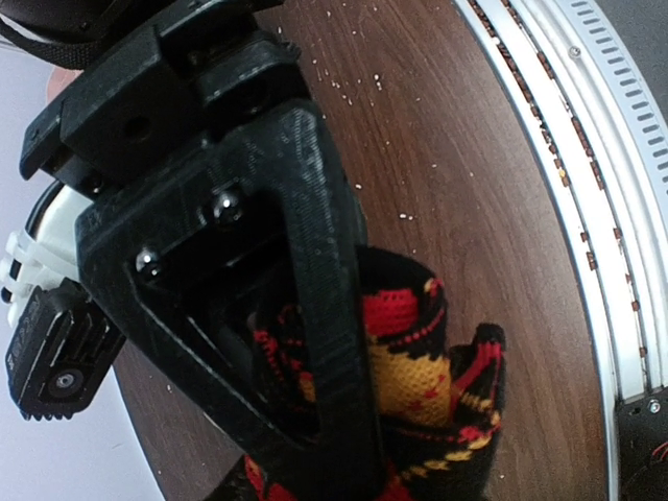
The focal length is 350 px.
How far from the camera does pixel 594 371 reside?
237mm

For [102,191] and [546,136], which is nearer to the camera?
[102,191]

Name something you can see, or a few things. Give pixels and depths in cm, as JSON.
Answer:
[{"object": "black argyle sock", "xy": [423, 365], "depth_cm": 6.5}]

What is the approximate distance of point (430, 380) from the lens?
66 mm

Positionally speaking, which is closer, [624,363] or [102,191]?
[102,191]

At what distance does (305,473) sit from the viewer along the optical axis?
0.197 ft

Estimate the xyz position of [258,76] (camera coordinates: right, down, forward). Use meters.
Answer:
(-0.015, -0.033, 0.057)

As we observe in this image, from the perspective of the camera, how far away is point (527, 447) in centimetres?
26.1

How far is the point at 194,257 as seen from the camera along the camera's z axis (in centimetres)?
7.1

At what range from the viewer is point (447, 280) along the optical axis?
0.951 feet

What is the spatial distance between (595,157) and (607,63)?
0.297 feet

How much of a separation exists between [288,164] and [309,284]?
22 mm

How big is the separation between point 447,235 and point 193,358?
0.840 feet

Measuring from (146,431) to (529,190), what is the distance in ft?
2.164

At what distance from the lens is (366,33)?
0.307m

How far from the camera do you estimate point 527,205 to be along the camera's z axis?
10.19 inches

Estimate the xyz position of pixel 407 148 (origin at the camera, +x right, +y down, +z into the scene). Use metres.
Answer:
(0.057, -0.100, 0.299)
